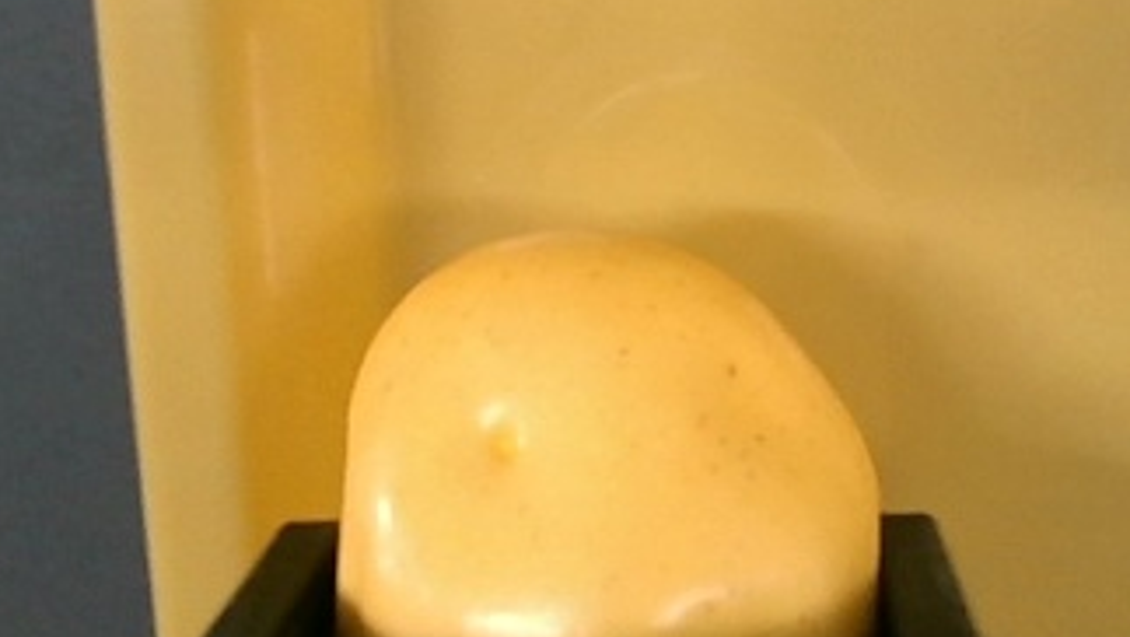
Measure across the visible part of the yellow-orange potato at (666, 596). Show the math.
True size ≈ 5.5 cm
Edge pixels: (335, 590), (878, 601)
Apparent size = √((878 − 335)² + (601 − 590)²) = 543 px
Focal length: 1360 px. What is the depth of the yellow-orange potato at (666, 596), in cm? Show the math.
Depth = focal length × true size / apparent size = 1360 × 5.5 / 543 = 13.8 cm
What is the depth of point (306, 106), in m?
0.170
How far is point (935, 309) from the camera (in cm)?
17.7
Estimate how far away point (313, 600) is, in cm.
14.1
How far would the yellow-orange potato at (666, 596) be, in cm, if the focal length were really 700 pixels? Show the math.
Depth = focal length × true size / apparent size = 700 × 5.5 / 543 = 7.1 cm
